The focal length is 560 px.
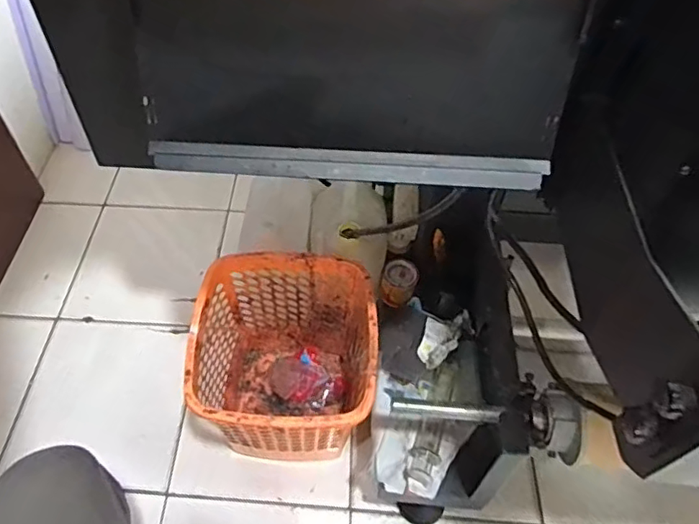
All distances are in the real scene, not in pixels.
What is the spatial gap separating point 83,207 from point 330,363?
70.8 cm

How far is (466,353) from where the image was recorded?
89.3 cm

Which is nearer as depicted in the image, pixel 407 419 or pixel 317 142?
pixel 317 142

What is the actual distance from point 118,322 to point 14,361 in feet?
0.65

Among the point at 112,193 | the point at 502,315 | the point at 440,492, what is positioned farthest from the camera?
the point at 112,193

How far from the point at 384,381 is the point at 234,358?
11.39 inches

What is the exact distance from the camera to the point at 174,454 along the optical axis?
3.226ft

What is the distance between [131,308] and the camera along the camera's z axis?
1.15 m

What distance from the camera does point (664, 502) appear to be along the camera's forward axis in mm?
859

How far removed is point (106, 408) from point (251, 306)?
33.2 centimetres

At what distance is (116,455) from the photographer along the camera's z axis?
3.199 ft

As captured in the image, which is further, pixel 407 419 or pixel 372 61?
pixel 407 419

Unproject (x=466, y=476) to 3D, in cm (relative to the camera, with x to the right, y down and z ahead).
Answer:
(15.5, 28.7, 82.3)

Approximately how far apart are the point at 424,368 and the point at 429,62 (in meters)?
0.56

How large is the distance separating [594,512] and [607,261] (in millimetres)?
603

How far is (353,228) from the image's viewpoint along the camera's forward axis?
0.90m

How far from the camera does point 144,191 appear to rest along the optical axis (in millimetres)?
1313

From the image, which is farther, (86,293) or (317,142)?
(86,293)

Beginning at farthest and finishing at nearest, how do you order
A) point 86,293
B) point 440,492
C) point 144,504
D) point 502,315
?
point 86,293 → point 144,504 → point 440,492 → point 502,315

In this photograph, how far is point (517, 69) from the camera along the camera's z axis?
17.31 inches

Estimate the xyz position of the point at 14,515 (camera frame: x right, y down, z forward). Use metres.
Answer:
(-0.338, 0.250, 0.568)

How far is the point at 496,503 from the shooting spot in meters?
0.95

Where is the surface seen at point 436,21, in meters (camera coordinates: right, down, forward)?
(0.068, -0.189, 0.423)
